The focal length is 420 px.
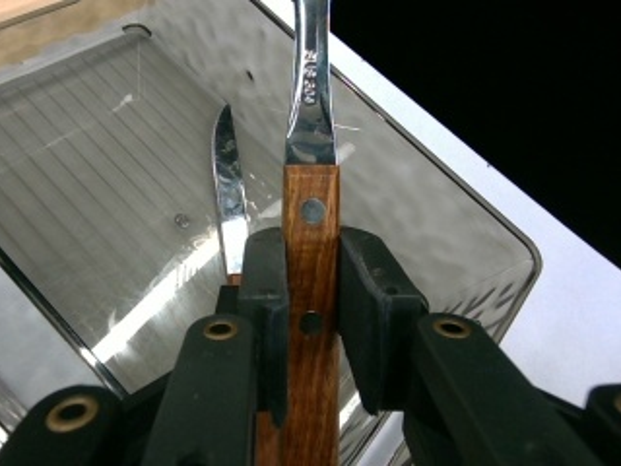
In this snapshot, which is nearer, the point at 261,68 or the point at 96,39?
the point at 261,68

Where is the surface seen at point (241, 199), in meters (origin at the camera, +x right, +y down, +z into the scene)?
(-0.039, -0.019, 0.234)

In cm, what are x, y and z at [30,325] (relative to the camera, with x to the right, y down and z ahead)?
(-12.2, 4.0, 17.2)

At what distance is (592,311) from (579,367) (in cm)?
4.4

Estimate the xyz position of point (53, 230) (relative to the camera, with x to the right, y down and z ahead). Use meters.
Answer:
(-0.124, -0.001, 0.193)

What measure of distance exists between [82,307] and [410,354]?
0.163 metres

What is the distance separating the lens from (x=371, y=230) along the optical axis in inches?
9.47

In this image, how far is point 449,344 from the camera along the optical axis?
66 mm

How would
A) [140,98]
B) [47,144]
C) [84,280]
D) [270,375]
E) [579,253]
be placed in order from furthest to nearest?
1. [579,253]
2. [140,98]
3. [47,144]
4. [84,280]
5. [270,375]

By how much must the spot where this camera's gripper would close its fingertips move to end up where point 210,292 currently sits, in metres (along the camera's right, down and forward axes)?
(-0.050, 0.022, 0.091)

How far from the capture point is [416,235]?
0.730 ft

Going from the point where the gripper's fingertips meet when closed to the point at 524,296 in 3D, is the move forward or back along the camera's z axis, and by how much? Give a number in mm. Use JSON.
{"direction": "forward", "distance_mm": 57}

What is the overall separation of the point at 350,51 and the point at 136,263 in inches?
9.30

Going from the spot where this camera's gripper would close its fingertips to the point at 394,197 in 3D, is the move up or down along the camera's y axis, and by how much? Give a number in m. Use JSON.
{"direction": "up", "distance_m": 0.026}

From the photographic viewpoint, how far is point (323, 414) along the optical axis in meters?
0.091

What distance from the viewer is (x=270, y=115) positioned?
0.791 ft

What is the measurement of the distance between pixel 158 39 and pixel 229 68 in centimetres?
6.4

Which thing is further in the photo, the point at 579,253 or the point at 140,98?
the point at 579,253

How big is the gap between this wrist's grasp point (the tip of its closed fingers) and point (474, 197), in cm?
10.6

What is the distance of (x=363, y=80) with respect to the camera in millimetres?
319

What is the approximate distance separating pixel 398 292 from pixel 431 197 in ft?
0.455

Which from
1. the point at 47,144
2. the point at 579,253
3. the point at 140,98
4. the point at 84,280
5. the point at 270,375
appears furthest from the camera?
the point at 579,253

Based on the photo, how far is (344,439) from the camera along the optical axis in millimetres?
197

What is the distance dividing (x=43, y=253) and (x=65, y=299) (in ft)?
0.085

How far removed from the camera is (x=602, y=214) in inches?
19.14

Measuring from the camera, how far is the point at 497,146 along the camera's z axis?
1.722 ft

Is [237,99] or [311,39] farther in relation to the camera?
[237,99]
